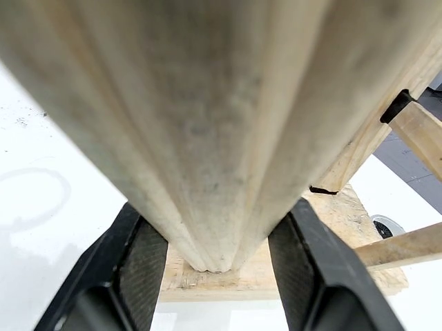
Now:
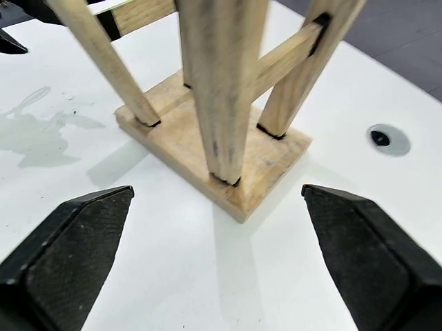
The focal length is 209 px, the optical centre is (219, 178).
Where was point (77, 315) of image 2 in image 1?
on the gripper
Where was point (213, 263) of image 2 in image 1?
out of view
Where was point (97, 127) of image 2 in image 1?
hidden
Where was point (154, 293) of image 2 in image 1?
out of view
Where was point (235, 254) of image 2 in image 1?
out of view
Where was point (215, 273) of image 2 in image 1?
out of view
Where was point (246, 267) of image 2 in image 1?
out of view
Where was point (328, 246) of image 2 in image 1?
on the gripper
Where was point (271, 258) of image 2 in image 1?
out of view
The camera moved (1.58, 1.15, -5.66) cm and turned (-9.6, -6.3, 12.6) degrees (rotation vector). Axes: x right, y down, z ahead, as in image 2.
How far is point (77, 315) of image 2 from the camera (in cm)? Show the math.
Same point in image 1: it moves with the camera, so can't triangulate
Estimated depth ≈ 6.1 cm
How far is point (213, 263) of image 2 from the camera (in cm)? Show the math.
Same point in image 1: out of view, so can't triangulate
Estimated depth ≈ 21.2 cm
